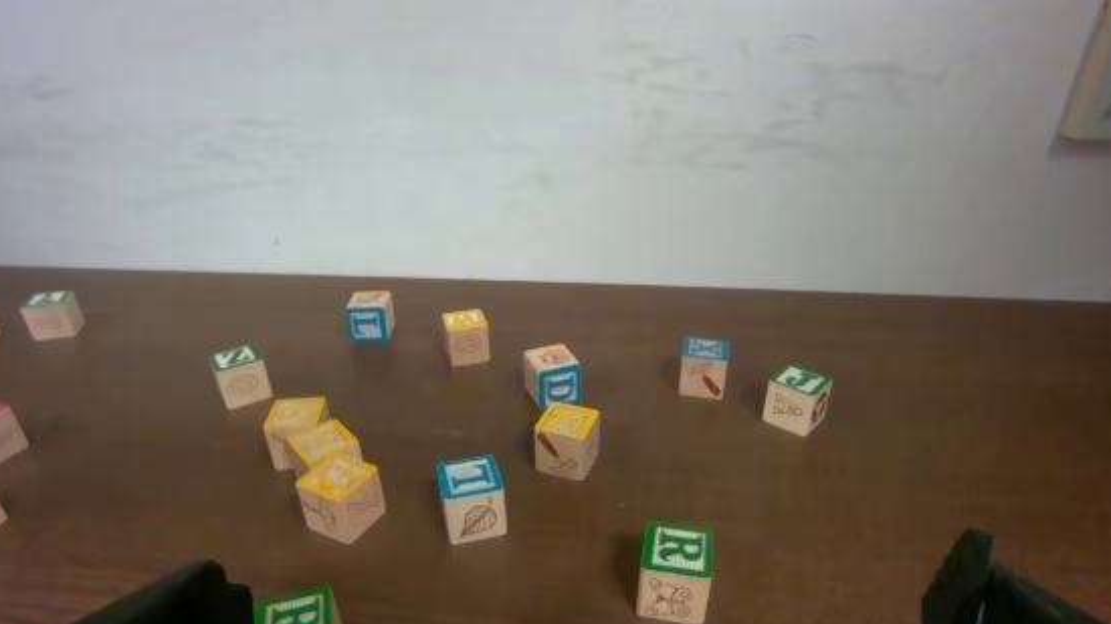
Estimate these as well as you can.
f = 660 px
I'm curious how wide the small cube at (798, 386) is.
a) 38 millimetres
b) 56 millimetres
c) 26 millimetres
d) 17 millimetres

a)

